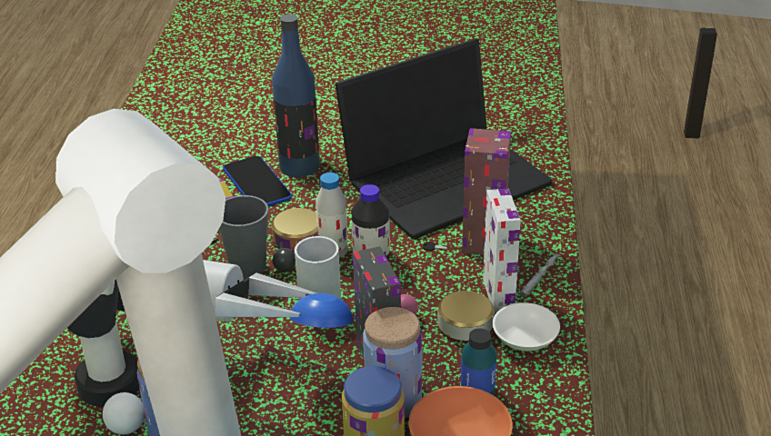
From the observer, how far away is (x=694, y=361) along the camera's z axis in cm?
259.2

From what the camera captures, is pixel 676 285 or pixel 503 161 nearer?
pixel 503 161

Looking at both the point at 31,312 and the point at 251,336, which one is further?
the point at 251,336

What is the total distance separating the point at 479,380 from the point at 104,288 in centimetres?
70.8

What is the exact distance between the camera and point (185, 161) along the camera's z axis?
972 mm

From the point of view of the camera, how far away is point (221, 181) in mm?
1993

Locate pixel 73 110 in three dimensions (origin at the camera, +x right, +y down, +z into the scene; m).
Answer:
(-0.981, -0.338, 3.566)

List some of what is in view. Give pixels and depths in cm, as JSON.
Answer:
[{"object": "ball", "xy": [124, 413], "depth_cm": 153.3}]

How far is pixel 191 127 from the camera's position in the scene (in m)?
2.232

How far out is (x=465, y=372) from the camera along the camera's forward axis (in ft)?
5.199

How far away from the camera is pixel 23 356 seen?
969 mm

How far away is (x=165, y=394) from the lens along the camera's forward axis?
1131 mm

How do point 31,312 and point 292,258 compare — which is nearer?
point 31,312

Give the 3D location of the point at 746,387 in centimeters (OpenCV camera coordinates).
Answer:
(80.2, 37.6, 252.0)

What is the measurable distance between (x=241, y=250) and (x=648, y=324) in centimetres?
125.4

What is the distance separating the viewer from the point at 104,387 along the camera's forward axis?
5.226 ft

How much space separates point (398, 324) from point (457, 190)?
54.4 centimetres

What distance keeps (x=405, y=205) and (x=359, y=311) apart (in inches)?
15.14
